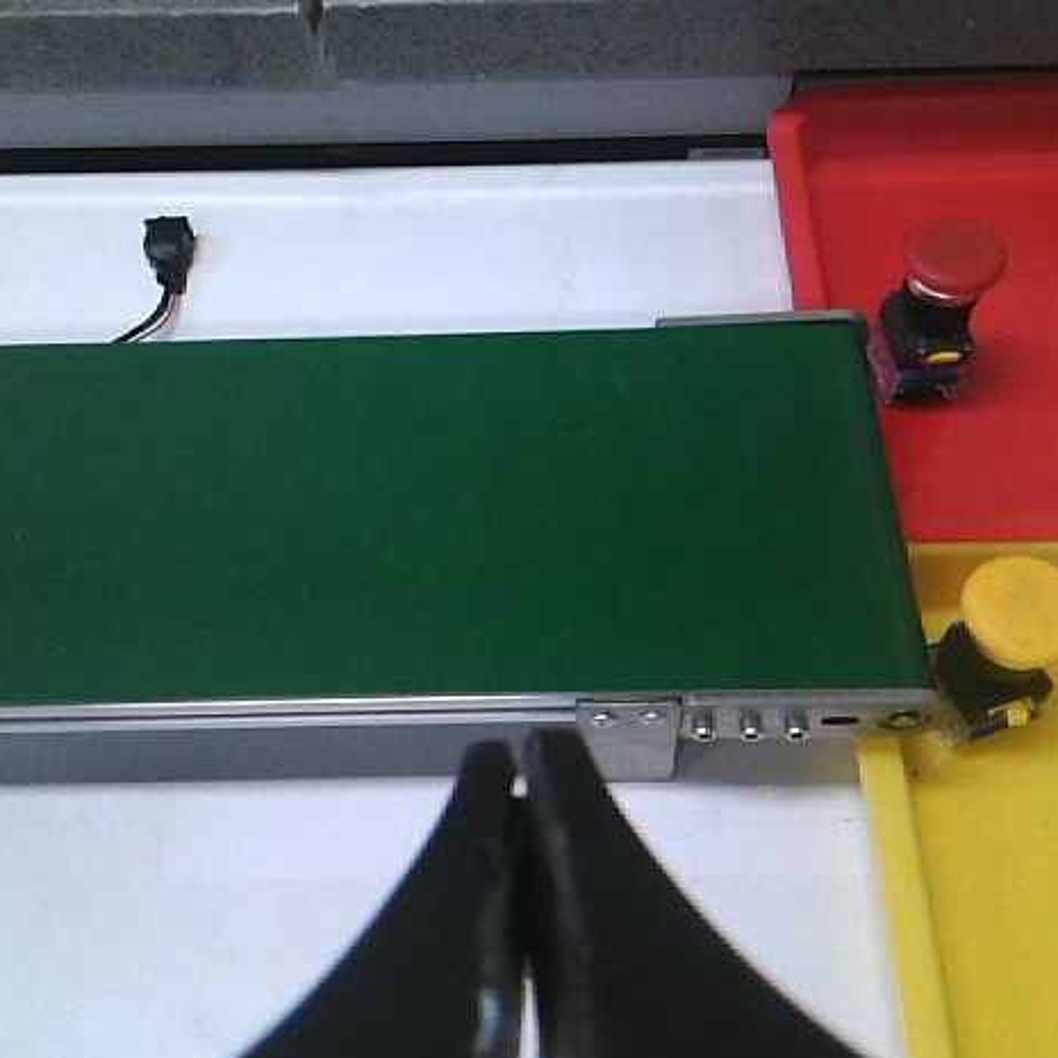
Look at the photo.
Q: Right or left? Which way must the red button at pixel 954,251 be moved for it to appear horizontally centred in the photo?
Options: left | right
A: left
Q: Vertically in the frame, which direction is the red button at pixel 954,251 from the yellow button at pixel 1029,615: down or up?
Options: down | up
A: up
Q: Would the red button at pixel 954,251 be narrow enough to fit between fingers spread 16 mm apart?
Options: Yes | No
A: No
